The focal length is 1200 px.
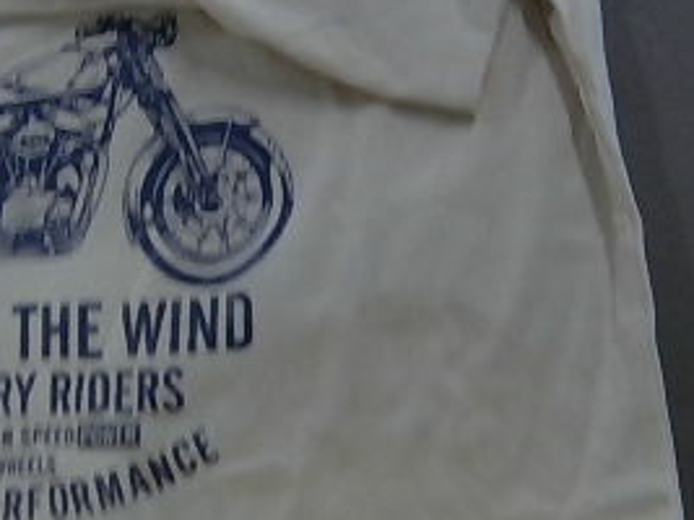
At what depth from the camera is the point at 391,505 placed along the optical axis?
34.0 centimetres

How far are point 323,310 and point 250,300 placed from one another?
22mm

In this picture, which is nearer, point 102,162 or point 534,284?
point 534,284

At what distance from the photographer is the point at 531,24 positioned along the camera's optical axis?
1.196 ft

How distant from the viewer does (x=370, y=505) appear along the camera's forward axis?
0.340m

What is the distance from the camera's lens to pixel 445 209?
1.165ft

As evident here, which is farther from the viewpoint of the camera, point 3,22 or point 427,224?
point 3,22

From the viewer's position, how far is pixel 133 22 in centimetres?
37.9

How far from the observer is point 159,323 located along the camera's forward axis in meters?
0.356

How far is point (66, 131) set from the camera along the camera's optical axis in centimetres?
37.3

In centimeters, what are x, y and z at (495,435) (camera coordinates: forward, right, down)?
(34.0, 4.1, 4.9)

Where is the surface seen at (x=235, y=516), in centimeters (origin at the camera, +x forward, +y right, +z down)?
(34.3, -3.2, 7.2)

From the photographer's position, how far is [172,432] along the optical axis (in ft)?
1.143

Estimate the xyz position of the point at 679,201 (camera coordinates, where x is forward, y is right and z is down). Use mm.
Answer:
(348, 95, -17)

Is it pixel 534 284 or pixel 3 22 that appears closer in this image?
pixel 534 284

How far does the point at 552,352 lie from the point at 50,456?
0.485 feet

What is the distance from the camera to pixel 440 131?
14.17 inches

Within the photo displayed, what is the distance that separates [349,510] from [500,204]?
0.321ft

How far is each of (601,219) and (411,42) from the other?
0.257ft

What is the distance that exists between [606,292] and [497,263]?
32mm
